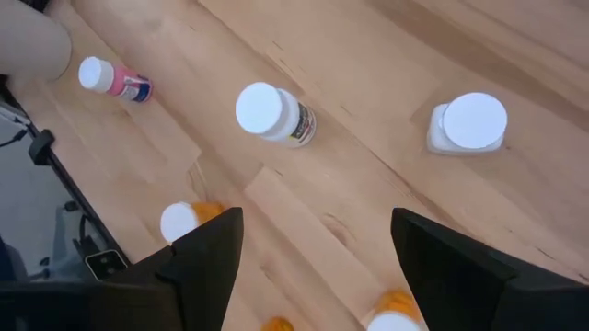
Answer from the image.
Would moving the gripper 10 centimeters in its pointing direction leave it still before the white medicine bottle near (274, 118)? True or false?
True.
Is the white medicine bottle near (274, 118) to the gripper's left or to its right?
Left.
